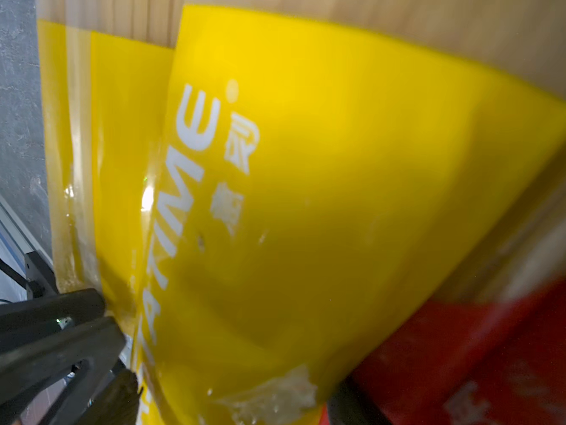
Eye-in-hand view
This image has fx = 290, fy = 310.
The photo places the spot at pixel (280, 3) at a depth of 6.4 cm.
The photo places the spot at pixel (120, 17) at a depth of 8.6 cm.
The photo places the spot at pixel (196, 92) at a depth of 6.7 cm.
